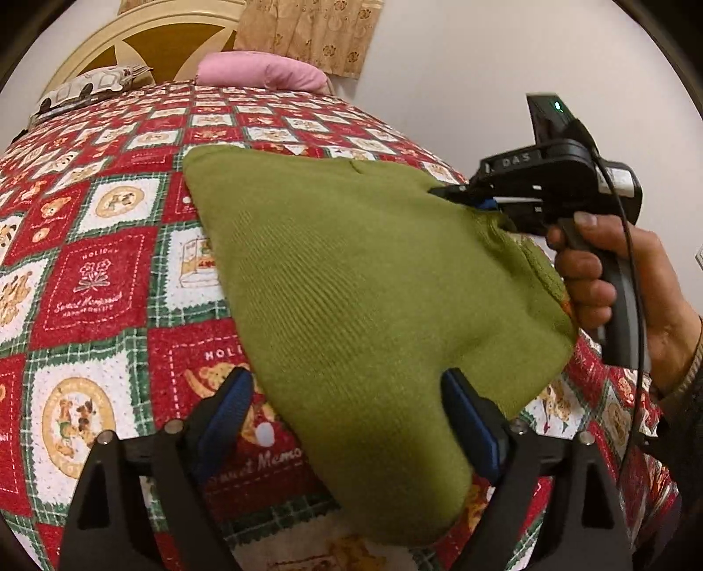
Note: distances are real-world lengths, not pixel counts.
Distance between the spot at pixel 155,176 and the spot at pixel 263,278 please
Around 8.4 inches.
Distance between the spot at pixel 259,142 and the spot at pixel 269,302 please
Around 12.8 inches.
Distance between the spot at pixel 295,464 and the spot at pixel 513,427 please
Around 3.3 inches.
